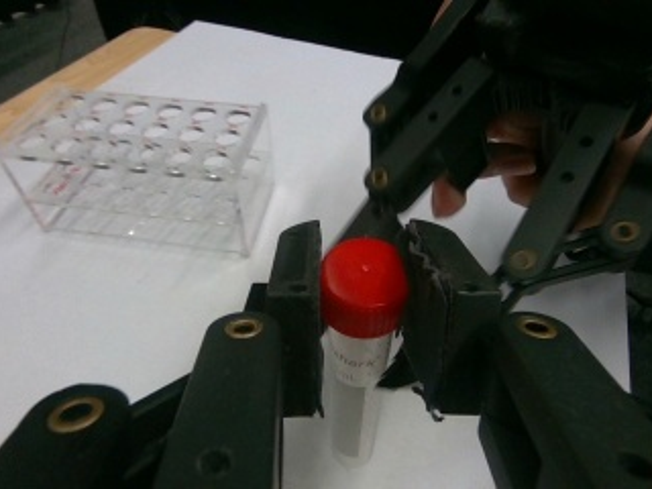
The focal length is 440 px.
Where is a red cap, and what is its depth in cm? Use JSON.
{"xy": [365, 290], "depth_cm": 8.7}
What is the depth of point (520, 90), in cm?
13.2
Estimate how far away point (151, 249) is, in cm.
30.9
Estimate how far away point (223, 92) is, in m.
0.451
